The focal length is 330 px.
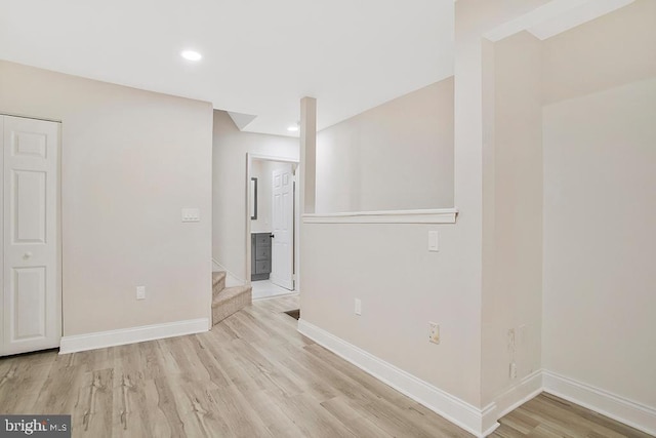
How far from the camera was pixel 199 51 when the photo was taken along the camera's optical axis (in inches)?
99.4

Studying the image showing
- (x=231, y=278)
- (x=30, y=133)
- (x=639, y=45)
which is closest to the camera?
(x=639, y=45)

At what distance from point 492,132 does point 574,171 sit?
0.74m

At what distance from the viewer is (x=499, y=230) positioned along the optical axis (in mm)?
1923

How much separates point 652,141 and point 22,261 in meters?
4.55

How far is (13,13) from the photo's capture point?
207 cm

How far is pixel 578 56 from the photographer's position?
213cm

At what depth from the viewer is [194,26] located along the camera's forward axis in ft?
7.22

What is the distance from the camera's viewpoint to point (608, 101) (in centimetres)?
201

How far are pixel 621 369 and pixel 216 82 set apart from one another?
12.0 feet

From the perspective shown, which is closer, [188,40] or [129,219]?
[188,40]

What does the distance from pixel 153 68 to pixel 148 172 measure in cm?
99

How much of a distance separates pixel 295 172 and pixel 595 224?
4.19 meters

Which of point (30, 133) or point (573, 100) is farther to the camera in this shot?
point (30, 133)

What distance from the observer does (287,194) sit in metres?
5.60

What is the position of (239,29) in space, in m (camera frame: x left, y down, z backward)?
(0.60, -1.28, -2.23)

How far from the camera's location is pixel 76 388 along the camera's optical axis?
2293 millimetres

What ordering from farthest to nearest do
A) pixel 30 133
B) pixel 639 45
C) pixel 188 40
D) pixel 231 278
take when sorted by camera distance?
pixel 231 278 → pixel 30 133 → pixel 188 40 → pixel 639 45

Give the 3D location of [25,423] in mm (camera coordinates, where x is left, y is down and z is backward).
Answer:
(1742, 1173, -1906)

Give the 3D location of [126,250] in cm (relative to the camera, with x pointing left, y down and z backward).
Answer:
(192, 30, -317)

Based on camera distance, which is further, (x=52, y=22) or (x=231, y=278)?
(x=231, y=278)

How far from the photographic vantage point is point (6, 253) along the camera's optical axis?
2.74 meters

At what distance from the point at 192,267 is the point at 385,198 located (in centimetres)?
220
